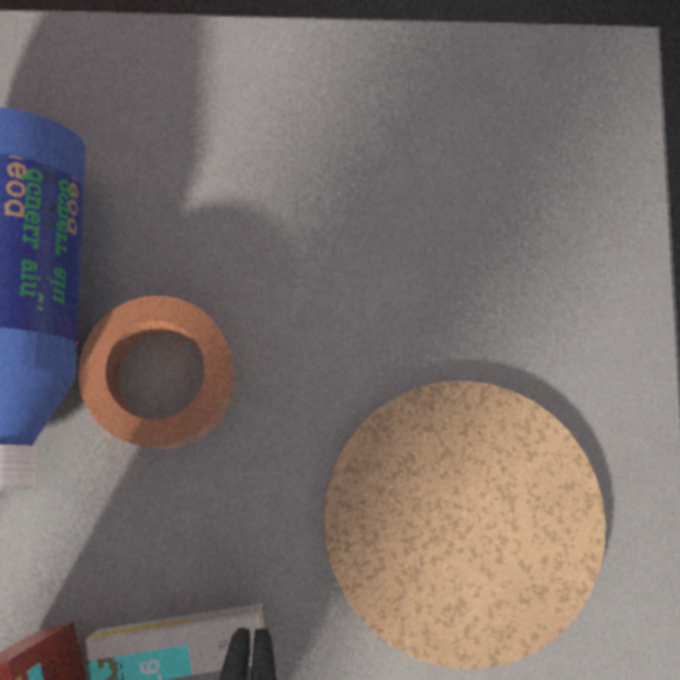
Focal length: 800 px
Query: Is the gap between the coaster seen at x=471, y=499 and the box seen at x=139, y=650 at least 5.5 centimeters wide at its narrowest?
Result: No.
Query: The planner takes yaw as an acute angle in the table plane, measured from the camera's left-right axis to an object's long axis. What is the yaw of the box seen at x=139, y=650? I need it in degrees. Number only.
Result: 9
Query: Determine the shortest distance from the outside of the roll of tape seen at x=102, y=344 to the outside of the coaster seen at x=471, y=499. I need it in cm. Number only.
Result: 4.1
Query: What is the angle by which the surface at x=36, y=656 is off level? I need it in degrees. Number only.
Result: 90
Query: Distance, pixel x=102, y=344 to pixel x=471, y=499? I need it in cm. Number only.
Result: 13.1
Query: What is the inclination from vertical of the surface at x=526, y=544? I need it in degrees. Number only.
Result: 90
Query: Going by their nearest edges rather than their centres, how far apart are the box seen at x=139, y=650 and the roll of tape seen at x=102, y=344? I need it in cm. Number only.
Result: 5.5
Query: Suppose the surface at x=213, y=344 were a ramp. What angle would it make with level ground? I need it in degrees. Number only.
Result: 0
